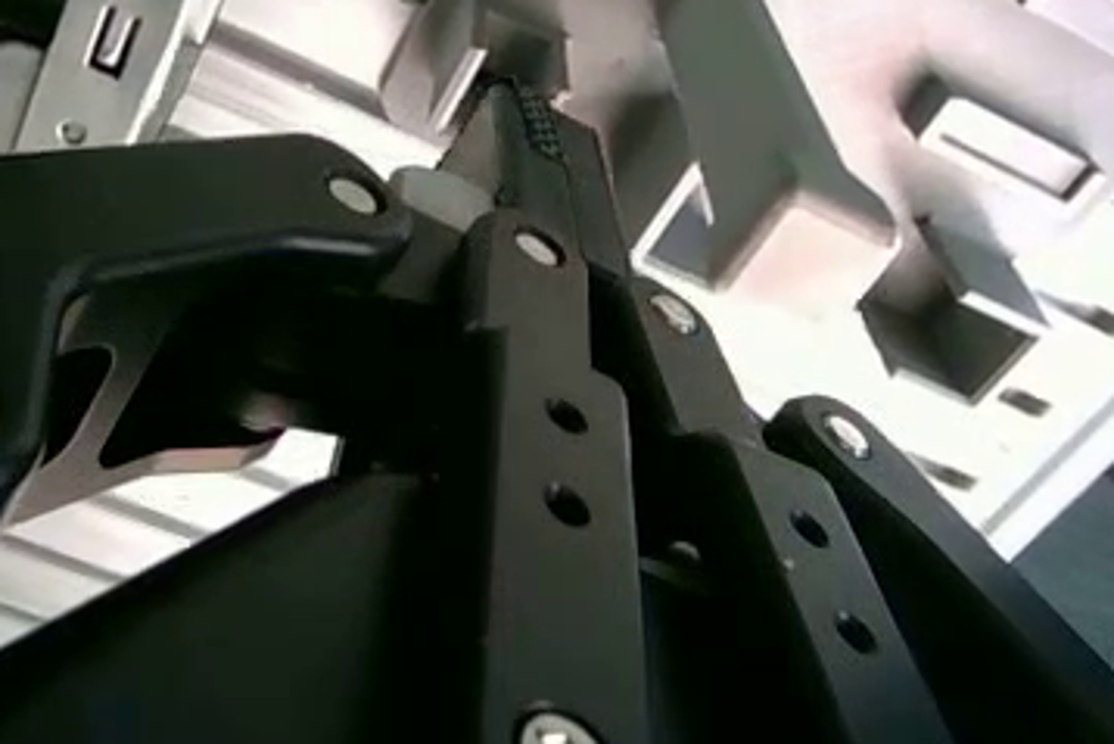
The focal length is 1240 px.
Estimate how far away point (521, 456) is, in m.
0.089
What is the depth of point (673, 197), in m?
0.343
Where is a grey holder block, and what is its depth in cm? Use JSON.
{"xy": [981, 325], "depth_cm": 38.6}
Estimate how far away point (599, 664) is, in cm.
7.3
